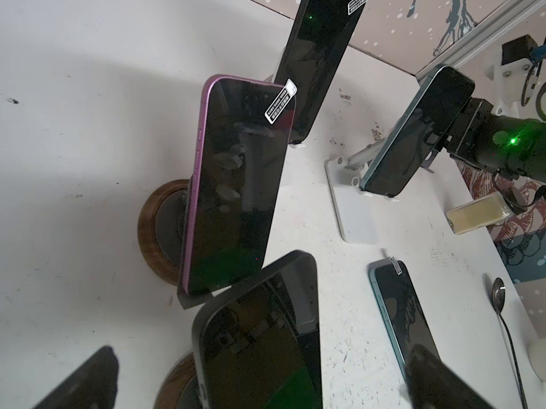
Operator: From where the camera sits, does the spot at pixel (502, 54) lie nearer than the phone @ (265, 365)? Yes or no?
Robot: no
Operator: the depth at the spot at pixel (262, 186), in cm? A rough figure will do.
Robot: about 22 centimetres
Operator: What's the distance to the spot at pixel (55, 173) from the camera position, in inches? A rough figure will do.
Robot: about 9 inches
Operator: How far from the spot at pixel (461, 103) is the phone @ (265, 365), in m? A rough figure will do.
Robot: about 0.33 metres
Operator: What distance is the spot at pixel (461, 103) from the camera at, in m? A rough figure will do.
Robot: about 0.33 metres
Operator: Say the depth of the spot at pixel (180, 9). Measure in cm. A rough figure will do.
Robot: about 37 centimetres
